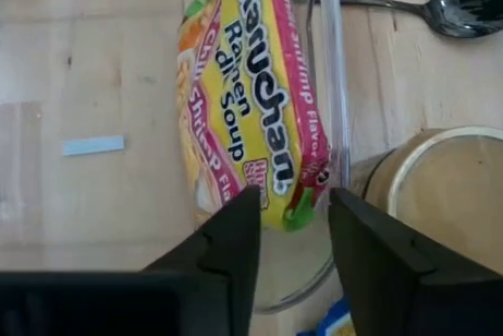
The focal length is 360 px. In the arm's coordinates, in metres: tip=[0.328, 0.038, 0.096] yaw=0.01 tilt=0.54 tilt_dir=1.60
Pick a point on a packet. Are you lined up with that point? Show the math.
Packet: at (255, 143)
Spot straight below the gripper: (294, 202)
Error right in the image ≈ -0.014 m
Error up in the image ≈ 0.021 m
Image right, in the arm's axes = (cos(yaw), sin(yaw)) = (cos(0.01), sin(0.01)) = (1.000, 0.010)
Image up, in the arm's axes = (-sin(yaw), cos(yaw)) = (-0.010, 1.000)
Move = error right × image right + error up × image up = -0.014 × (1.000, 0.010) + 0.021 × (-0.010, 1.000) = (-0.014, 0.021) m
New position = tip + move = (0.328, 0.038) + (-0.014, 0.021) = (0.314, 0.059) m
Length of the move = √((-0.014)² + 0.021²) = 0.025 m
Lined up (within 0.02 m)? 0.025 ≥ 0.02, so no
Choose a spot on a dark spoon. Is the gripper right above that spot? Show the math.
Dark spoon: at (475, 8)
Spot straight below the gripper: (294, 202)
Error right in the image ≈ 0.117 m
Error up in the image ≈ 0.118 m
Image right, in the arm's axes = (cos(yaw), sin(yaw)) = (cos(0.01), sin(0.01)) = (1.000, 0.010)
Image up, in the arm's axes = (-sin(yaw), cos(yaw)) = (-0.010, 1.000)
Move = error right × image right + error up × image up = 0.117 × (1.000, 0.010) + 0.118 × (-0.010, 1.000) = (0.116, 0.119) m
New position = tip + move = (0.328, 0.038) + (0.116, 0.119) = (0.444, 0.157) m
Length of the move = √(0.116² + 0.119²) = 0.166 m
Lined up (within 0.02 m)? 0.166 ≥ 0.02, so no
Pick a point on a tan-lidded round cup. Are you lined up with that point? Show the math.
Tan-lidded round cup: at (467, 183)
Spot straight below the gripper: (294, 202)
Error right in the image ≈ 0.052 m
Error up in the image ≈ 0.005 m
Image right, in the arm's axes = (cos(yaw), sin(yaw)) = (cos(0.01), sin(0.01)) = (1.000, 0.010)
Image up, in the arm's axes = (-sin(yaw), cos(yaw)) = (-0.010, 1.000)
Move = error right × image right + error up × image up = 0.052 × (1.000, 0.010) + 0.005 × (-0.010, 1.000) = (0.052, 0.006) m
New position = tip + move = (0.328, 0.038) + (0.052, 0.006) = (0.380, 0.044) m
Length of the move = √(0.052² + 0.006²) = 0.052 m
Lined up (within 0.02 m)? 0.052 ≥ 0.02, so no
